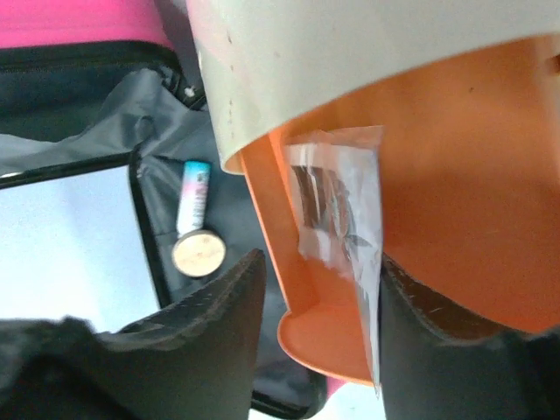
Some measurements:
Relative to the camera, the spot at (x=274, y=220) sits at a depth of 268 millimetres.
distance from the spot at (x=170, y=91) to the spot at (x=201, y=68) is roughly 304 millimetres
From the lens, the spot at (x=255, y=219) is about 601 millimetres away.
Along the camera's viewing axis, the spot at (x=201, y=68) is 211 millimetres out.
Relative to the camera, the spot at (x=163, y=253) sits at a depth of 724 millimetres.
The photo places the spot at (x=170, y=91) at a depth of 491 millimetres.
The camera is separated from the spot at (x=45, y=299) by 780 millimetres.
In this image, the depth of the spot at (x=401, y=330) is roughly 85 millimetres.
